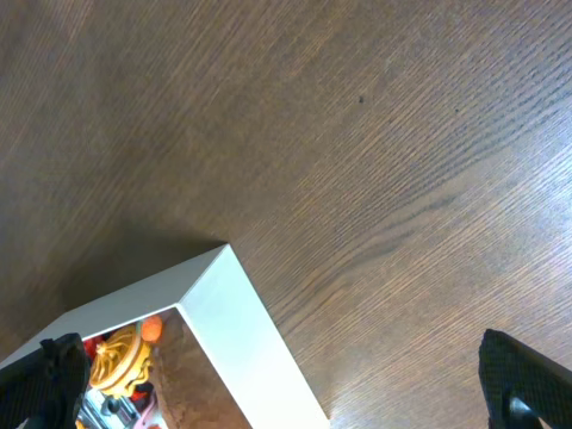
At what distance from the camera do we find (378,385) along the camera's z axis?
12.69 inches

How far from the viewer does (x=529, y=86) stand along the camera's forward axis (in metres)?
0.24

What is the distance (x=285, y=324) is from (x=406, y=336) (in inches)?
3.78

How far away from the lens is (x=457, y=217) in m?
0.27

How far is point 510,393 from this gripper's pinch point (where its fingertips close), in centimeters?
5.3

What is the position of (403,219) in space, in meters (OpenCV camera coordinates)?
(0.082, 0.004, 0.275)

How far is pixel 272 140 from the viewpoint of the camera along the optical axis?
27.4cm

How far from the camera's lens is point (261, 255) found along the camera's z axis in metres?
0.30

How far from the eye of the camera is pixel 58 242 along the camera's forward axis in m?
0.34

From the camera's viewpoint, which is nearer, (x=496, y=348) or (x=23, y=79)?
(x=496, y=348)

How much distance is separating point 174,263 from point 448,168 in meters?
0.22

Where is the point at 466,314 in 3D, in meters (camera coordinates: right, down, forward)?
(0.133, 0.074, 0.289)

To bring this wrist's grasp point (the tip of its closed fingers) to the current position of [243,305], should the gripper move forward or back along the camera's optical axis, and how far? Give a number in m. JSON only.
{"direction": "forward", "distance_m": 0.194}

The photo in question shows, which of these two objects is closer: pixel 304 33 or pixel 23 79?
pixel 304 33

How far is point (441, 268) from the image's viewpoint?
0.923ft

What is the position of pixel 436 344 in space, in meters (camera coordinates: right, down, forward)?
(0.116, 0.101, 0.301)

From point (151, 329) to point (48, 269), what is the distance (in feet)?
0.46

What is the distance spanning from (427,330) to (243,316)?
0.14m

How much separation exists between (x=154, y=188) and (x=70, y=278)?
129 mm

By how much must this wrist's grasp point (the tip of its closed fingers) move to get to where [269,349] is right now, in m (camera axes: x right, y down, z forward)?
(-0.009, 0.070, 0.204)

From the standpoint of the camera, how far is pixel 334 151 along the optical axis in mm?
269

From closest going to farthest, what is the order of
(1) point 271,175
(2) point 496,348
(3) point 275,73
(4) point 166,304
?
(2) point 496,348 → (4) point 166,304 → (3) point 275,73 → (1) point 271,175

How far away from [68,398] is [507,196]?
0.872 ft

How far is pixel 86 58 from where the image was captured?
280 millimetres

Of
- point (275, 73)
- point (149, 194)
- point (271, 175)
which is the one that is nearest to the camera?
point (275, 73)

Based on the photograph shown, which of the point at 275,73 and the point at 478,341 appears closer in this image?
the point at 275,73

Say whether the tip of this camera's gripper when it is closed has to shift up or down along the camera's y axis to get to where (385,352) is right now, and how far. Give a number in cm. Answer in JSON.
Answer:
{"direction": "down", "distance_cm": 7.5}
